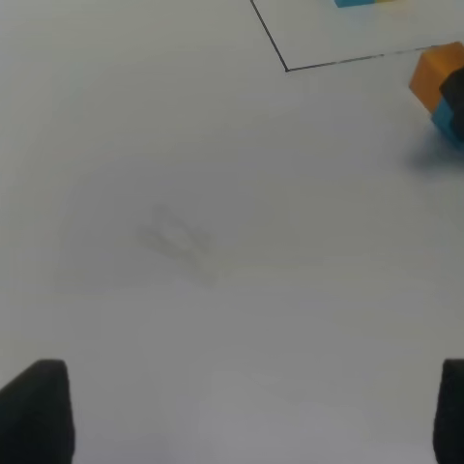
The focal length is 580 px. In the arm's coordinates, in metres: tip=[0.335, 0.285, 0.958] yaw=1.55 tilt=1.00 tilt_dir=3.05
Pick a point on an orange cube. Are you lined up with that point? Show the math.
Orange cube: pixel (438, 62)
Going straight down, the gripper lands: below the picture
Gap right in the picture ≈ 0.178 m
Gap up in the picture ≈ 0.338 m
Picture right, in the arm's axes = (cos(yaw), sin(yaw)) = (cos(1.55), sin(1.55)) = (0.021, 1.000)
Picture up, in the arm's axes = (-sin(yaw), cos(yaw)) = (-1.000, 0.021)
Move = gap right × picture right + gap up × picture up = 0.178 × (0.021, 1.000) + 0.338 × (-1.000, 0.021) = (-0.334, 0.185) m
Target = tip + move = (0.335, 0.285) + (-0.334, 0.185) = (0.001, 0.470) m
Distance to move = √((-0.334)² + 0.185²) = 0.382 m
Lined up (within 0.02 m)? 0.382 ≥ 0.02, so no
